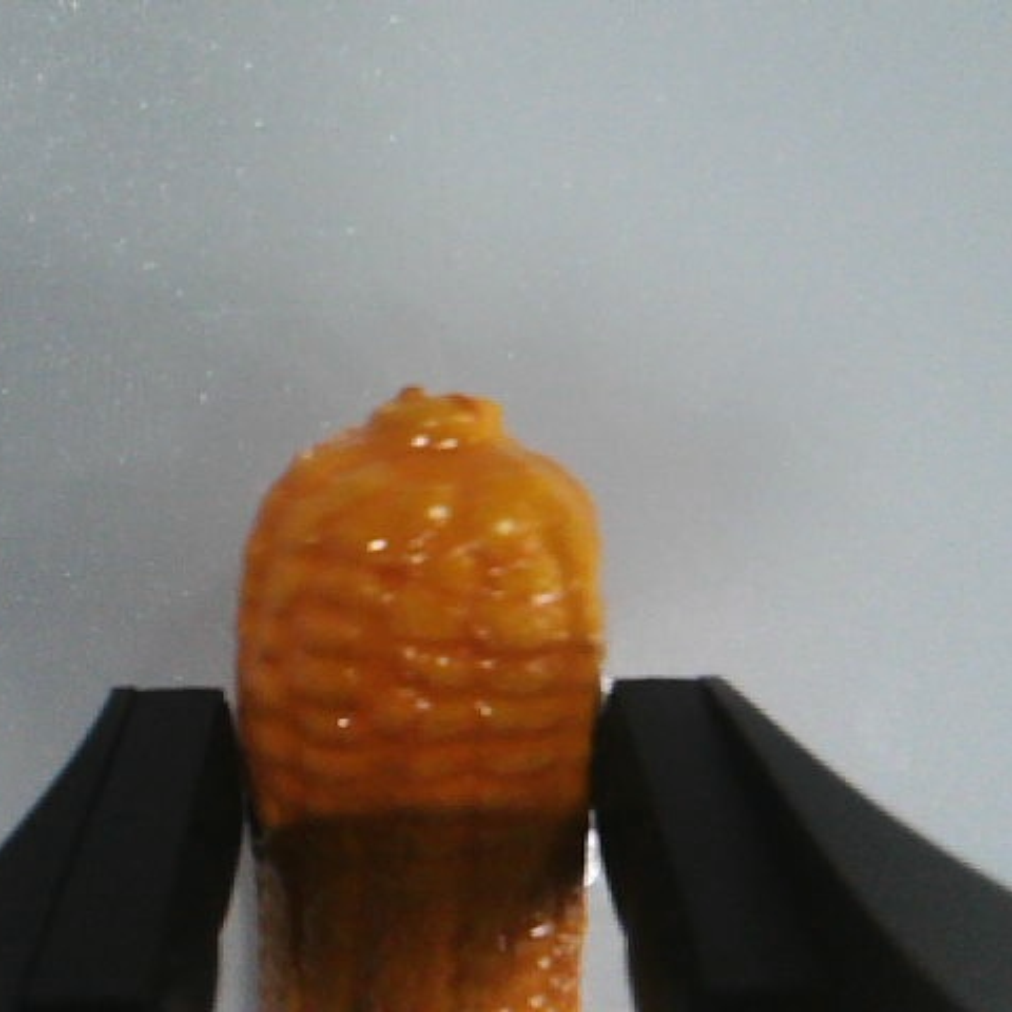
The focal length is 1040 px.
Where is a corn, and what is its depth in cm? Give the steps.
Location: (422, 623)
Opposite edges: (239, 699), (597, 699)
Span in pixels = 597 - 239 = 358 px
Actual span ≈ 3.8 cm
Depth = focal length × actual span / span in pixels = 1040 × 3.8 / 358 = 11.0 cm
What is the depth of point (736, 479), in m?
0.15
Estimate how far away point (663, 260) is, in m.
0.14
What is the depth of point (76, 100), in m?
0.14
